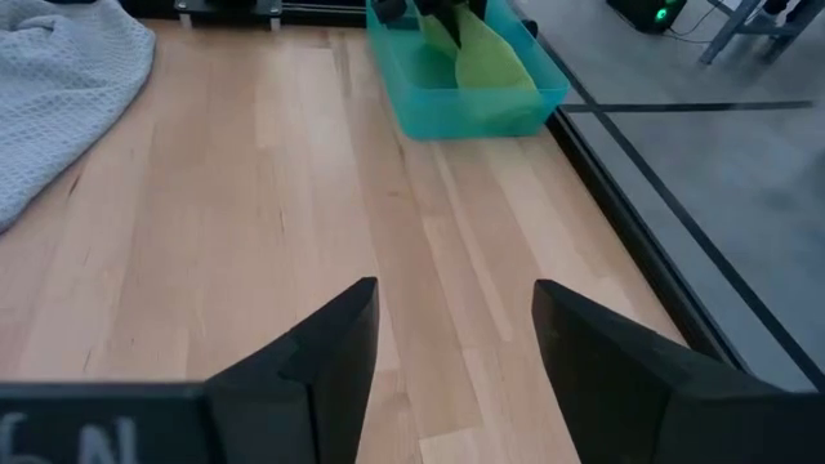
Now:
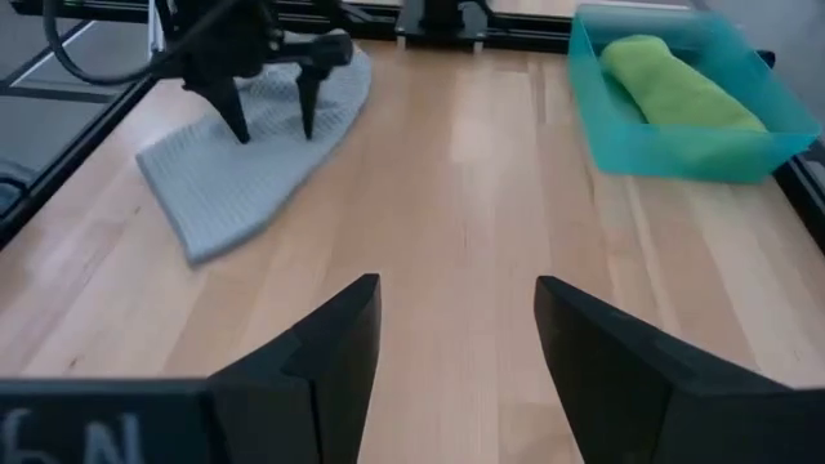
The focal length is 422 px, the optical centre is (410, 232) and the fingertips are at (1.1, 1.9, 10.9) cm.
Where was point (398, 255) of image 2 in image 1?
[209, 246]
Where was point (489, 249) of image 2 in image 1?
[308, 230]
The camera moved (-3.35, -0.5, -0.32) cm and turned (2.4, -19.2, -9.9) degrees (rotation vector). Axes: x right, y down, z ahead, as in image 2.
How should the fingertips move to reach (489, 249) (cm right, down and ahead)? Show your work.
Match in image 1: (308, 230)
Lens distortion: small
Corrected for the turn = (308, 230) rotated by (-2.4, 19.2, 9.9) degrees = (451, 243)
Disparity in x = 451 − 489 = -38 px
Pixels from centre = 451 − 410 = 41 px
Depth = (focal length × move right − pixels from centre × move ahead) / disparity = (422 × (-3.35) − 41 × (-0.32)) / (-38) = (-1413.7 − (-13.12)) / (-38) = -1400.58 / (-38) = 36.9 cm
Right of the camera = (x − centre x) × depth / focal length = (489 − 410) × 36.9 / 422 = 6.9 cm
Down from the camera = (y − centre y) × depth / focal length = (249 − 232) × 36.9 / 422 = 1.5 cm
Offset = (right, down, depth) − fingertips = (6.9, 1.5, 36.9) − (1.1, 1.9, 10.9) = (5.8, -0.4, 26.0) cm
Is that point where the fingertips would close? no
